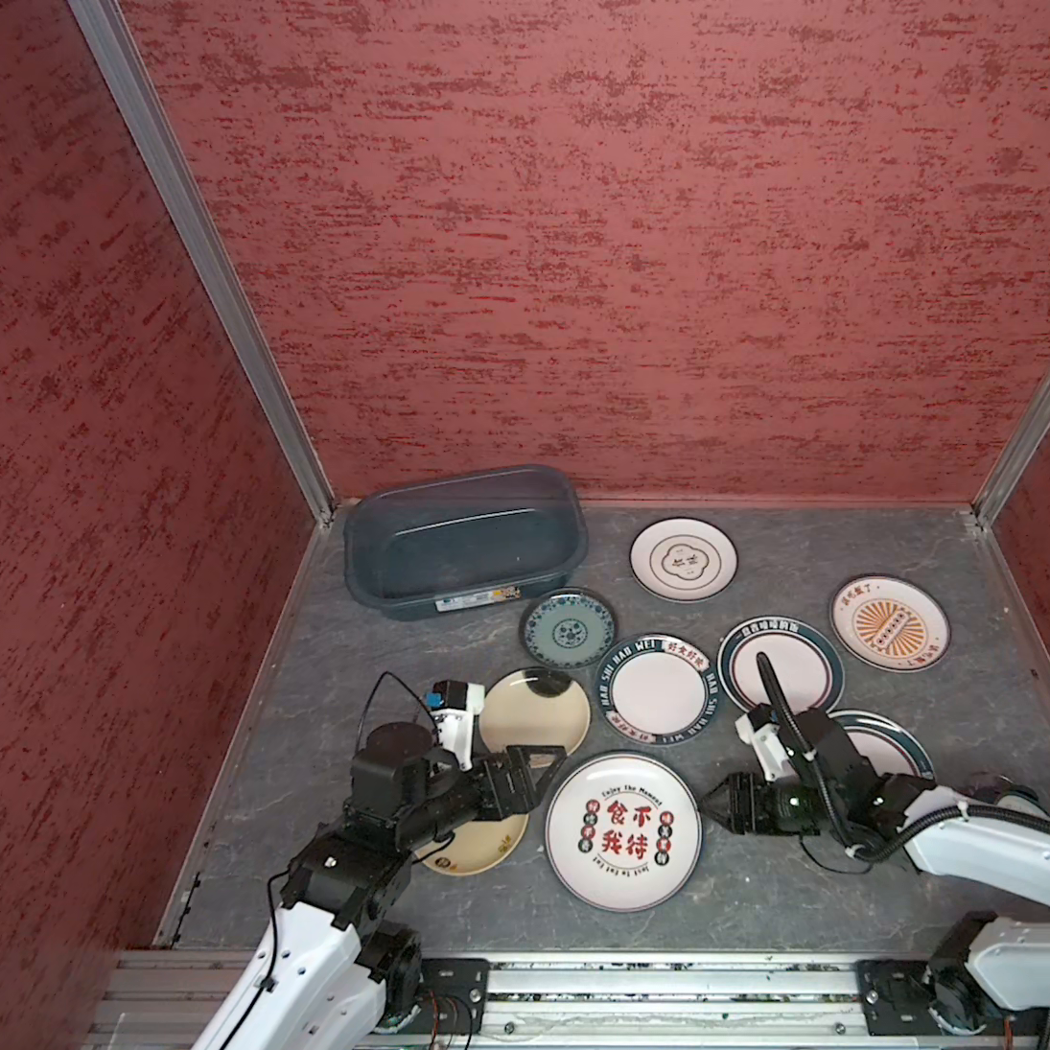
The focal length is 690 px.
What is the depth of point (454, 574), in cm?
114.1
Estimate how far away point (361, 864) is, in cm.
57.4
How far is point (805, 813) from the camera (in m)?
0.747
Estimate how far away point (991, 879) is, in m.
0.562
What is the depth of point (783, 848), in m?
0.864
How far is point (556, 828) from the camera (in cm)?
86.4
